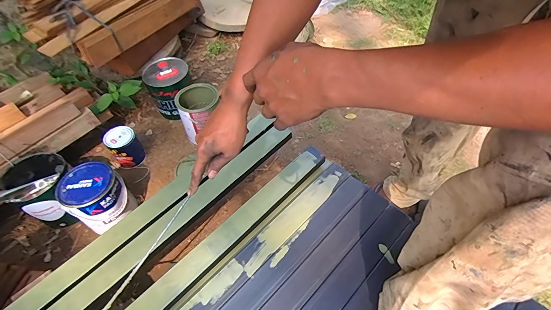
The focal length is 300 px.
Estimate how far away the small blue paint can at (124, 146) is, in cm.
114.3
